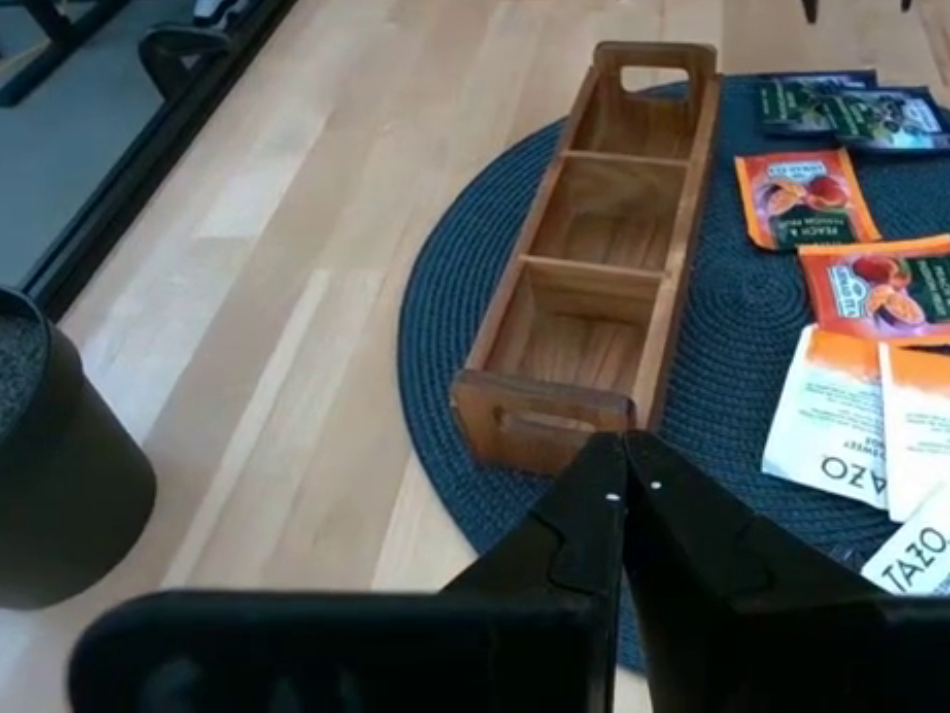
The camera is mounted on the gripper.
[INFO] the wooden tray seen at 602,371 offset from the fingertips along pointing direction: 7.5 in
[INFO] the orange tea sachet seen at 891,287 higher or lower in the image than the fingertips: higher
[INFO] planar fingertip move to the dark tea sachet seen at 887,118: 7.3 in to the right, 1.9 in up
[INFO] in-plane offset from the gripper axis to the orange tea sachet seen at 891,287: 5.9 in to the right, 1.1 in down
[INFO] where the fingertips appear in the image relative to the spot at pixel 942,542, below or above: above
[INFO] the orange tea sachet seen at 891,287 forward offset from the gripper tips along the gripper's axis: 8.6 in
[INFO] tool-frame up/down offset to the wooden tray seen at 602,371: 2.4 in down
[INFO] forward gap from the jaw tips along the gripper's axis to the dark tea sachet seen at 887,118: 12.8 in
